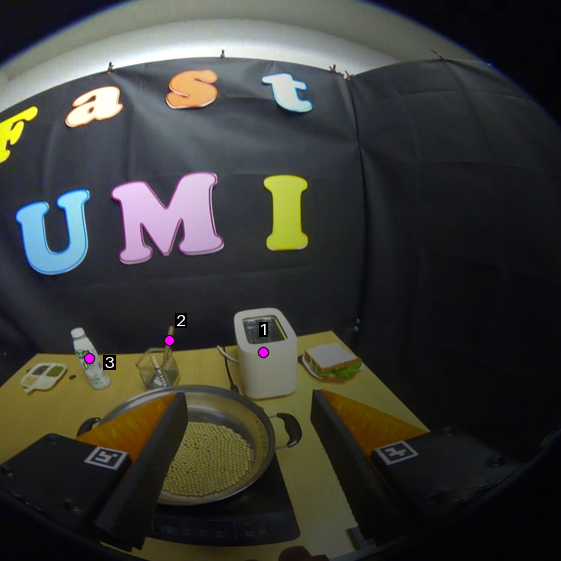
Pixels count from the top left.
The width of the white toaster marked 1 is 124 mm.
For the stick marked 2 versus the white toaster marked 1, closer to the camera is the white toaster.
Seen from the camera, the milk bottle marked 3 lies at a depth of 554 mm.
